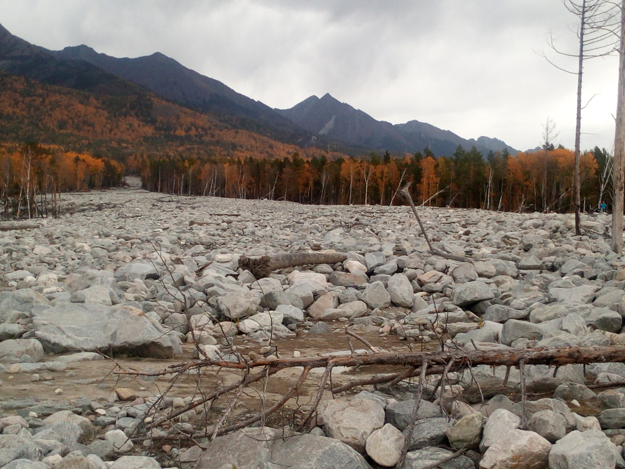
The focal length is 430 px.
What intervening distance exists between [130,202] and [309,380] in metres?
41.4

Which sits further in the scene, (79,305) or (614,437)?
(79,305)

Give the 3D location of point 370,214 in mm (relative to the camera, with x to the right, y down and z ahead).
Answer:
(2940, -1013, 21547)

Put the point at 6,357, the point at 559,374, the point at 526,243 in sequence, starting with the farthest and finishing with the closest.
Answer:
the point at 526,243 → the point at 6,357 → the point at 559,374

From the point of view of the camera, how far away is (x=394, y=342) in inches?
203

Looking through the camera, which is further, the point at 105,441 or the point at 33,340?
the point at 33,340

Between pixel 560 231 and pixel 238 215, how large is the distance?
51.3 ft

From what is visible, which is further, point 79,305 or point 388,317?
point 388,317

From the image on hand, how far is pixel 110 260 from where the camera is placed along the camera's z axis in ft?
30.5

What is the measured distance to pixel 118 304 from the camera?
16.7 feet

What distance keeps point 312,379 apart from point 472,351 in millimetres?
1506

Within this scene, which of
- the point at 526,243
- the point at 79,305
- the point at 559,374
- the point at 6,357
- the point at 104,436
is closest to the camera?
the point at 104,436

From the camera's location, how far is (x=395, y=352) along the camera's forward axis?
2.74m

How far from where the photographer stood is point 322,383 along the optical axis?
2.42 m

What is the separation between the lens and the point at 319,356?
277 cm

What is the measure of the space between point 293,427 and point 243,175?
64.7 m

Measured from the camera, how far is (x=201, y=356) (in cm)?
448

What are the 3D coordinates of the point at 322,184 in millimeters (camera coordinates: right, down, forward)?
(1244, -6104, 51688)

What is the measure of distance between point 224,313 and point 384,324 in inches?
87.0

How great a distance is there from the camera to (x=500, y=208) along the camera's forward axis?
4666 centimetres

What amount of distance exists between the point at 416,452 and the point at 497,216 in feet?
56.3

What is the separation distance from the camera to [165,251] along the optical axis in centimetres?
1023

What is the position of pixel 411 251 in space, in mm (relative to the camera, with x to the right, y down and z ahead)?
(2311, 406, 9930)
